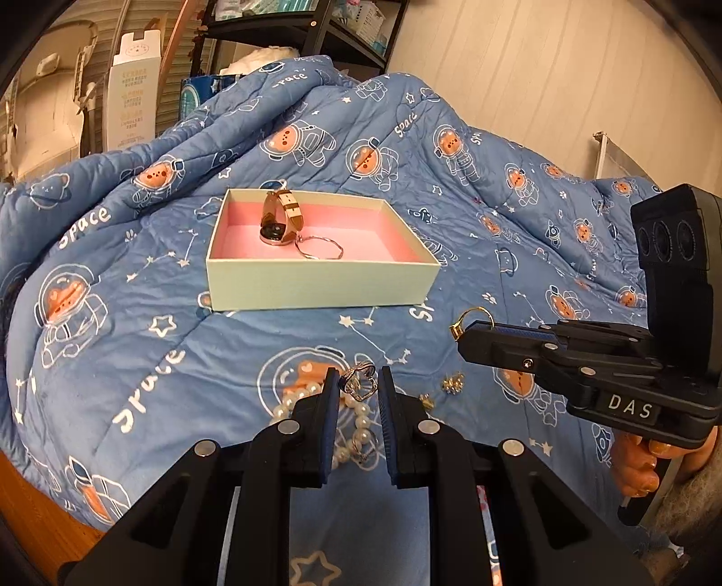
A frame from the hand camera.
What is the depth value of the surface at column 535, row 277? Measure in metres.

Roughly 0.391 m.

Is the surface at column 488, row 326 farther from the camera than the surface at column 331, row 219, or is it the other way around?

It would be the surface at column 331, row 219.

the depth at the surface at column 278, row 152? Measure in metres.

The surface at column 278, row 152 sits about 0.353 m away.

Tell me the distance from the viewpoint to the surface at column 323, row 66. Measure in metres.

Somewhere near 0.431 m.

Q: distance between the surface at column 171, row 116 and the surface at column 331, row 219? Measure in metres.

About 1.617 m.

Could you tell me how far apart the surface at column 535, row 277 and the surface at column 323, row 66 really are? Measure in metres.

Somewhere around 0.598 m.

